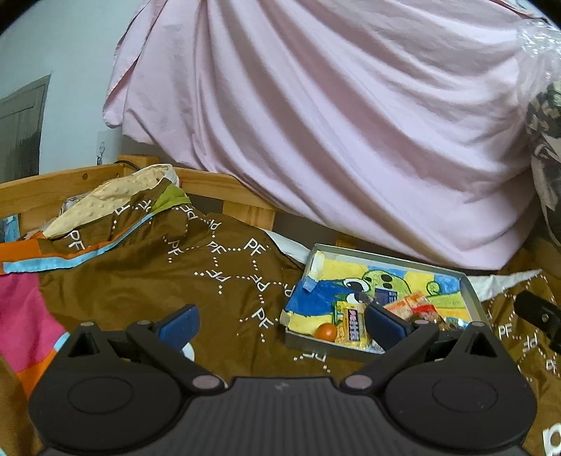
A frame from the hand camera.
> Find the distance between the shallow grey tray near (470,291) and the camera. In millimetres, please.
435 millimetres.
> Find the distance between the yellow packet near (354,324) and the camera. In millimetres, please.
377 millimetres.
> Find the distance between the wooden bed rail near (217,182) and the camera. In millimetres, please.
563 millimetres.
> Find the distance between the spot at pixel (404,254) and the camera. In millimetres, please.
534 millimetres.
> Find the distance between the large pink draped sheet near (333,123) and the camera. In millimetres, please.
495 millimetres.
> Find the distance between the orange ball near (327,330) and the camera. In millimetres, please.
349 millimetres.
